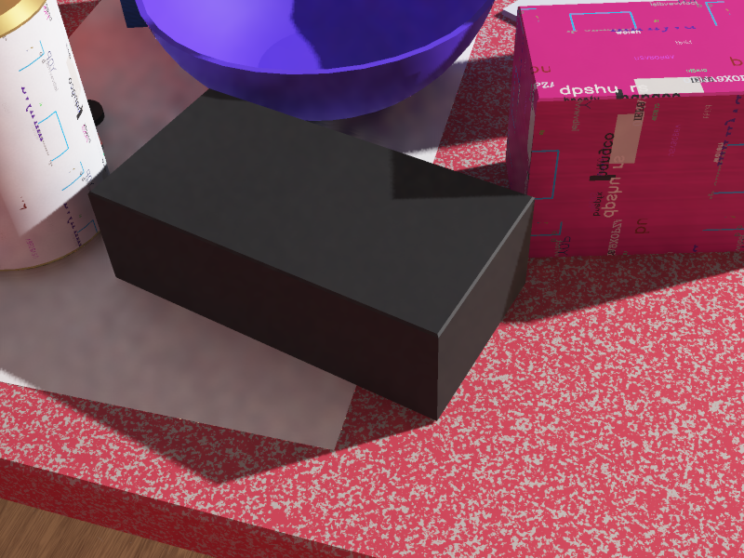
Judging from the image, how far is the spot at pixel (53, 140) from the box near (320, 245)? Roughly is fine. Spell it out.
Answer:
Five inches
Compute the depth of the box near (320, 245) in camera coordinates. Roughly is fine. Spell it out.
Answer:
Thirteen inches
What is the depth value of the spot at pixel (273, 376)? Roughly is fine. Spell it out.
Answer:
Fourteen inches
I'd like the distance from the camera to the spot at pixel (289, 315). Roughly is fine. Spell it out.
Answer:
Thirteen inches
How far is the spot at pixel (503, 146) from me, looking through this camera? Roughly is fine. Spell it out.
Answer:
Seventeen inches
